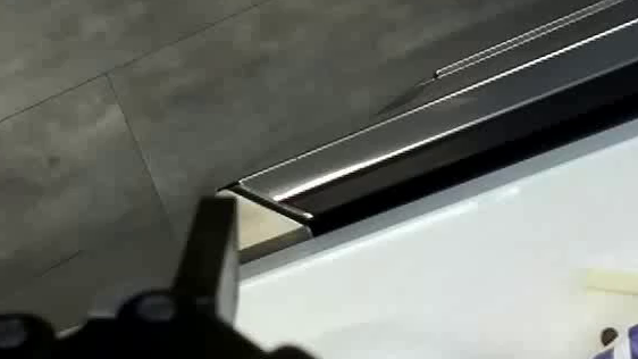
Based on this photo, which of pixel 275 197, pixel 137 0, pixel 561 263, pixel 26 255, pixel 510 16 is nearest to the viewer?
pixel 561 263

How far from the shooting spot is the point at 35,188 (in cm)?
134.9

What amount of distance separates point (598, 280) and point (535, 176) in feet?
0.167

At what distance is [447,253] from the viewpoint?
369 mm

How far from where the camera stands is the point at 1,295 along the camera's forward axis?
4.580ft

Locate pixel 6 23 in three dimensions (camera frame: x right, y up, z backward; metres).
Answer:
(-0.501, 0.250, -1.314)

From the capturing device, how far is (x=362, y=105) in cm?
121.4

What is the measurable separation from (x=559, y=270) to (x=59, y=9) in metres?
1.105

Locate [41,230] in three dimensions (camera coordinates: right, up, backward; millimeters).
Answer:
(-455, -82, -1360)

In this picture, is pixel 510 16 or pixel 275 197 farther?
pixel 510 16

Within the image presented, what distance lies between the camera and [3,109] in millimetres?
1338

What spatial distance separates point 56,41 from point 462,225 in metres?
1.077

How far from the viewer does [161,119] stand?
1.285 meters

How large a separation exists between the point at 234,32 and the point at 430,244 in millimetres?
918

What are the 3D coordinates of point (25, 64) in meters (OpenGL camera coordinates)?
(-0.470, 0.185, -1.318)

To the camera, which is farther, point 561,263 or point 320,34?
point 320,34

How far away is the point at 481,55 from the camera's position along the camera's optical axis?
3.806ft

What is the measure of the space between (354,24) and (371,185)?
32.24 inches

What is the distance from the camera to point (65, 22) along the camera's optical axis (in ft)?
4.241

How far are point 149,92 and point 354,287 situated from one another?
96.1 centimetres

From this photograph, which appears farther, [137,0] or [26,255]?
[26,255]

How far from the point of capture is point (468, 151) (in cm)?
38.7

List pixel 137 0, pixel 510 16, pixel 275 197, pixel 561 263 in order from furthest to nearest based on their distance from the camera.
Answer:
pixel 137 0 > pixel 510 16 > pixel 275 197 > pixel 561 263
